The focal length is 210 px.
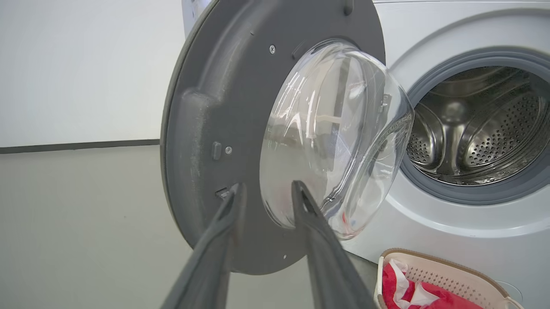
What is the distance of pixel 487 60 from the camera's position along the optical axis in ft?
1.164

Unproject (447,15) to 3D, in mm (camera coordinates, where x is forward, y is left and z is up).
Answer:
(351, -306, 237)

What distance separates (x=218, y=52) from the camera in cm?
16.4

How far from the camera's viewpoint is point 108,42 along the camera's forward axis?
34.42 inches

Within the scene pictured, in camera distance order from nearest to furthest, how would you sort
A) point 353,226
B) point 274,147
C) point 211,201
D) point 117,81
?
point 211,201 → point 274,147 → point 353,226 → point 117,81

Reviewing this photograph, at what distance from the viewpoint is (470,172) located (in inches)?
25.38

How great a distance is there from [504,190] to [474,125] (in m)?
0.299

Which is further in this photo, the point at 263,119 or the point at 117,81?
the point at 117,81

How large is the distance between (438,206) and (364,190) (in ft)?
1.073

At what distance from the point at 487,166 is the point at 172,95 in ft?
2.869

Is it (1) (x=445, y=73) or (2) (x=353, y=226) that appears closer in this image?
(2) (x=353, y=226)

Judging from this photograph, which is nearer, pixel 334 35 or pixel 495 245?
pixel 334 35

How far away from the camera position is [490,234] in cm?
42.9

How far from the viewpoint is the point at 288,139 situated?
21.1cm

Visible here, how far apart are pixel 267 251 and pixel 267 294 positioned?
35.4 centimetres

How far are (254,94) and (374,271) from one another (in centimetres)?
65.0

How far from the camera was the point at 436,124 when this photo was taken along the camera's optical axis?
2.227 feet

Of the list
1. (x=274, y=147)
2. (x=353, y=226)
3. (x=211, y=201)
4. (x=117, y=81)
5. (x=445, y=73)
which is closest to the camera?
(x=211, y=201)

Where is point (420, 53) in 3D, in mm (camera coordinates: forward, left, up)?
(404, -289, 190)

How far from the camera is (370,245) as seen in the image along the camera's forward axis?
23.33 inches

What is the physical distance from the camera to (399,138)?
12.23 inches

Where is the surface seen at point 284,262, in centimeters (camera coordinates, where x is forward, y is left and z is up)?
(30.5, -1.4, -16.7)

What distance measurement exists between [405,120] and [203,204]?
29.8cm
